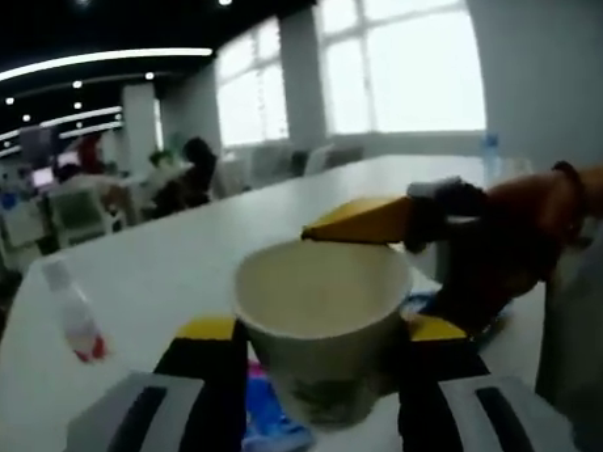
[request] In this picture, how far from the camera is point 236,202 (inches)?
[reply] 44.3 inches
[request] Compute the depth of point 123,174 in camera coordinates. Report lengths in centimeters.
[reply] 484.5 centimeters
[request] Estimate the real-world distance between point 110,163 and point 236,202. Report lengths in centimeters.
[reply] 519.4 centimeters
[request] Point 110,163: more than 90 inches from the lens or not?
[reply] yes
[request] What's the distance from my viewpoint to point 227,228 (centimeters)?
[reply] 81.0 centimeters
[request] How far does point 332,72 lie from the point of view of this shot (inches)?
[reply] 105.4 inches
